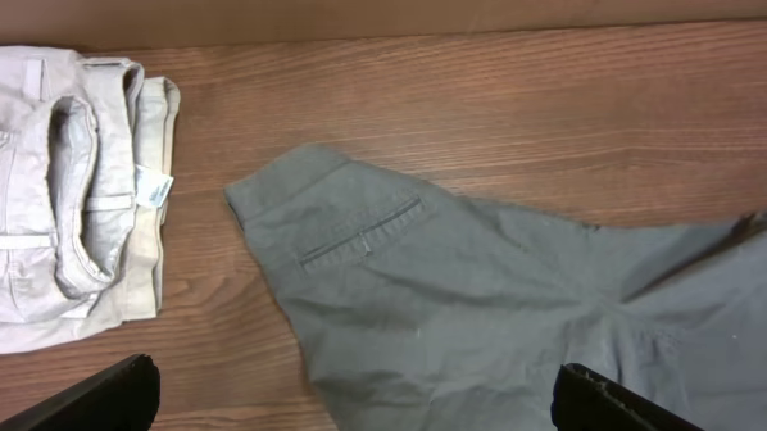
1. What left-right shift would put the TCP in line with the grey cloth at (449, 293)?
right by 93 millimeters
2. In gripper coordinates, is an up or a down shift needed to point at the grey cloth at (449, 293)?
down
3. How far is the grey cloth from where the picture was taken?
423 millimeters
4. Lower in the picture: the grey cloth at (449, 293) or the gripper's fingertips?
the gripper's fingertips
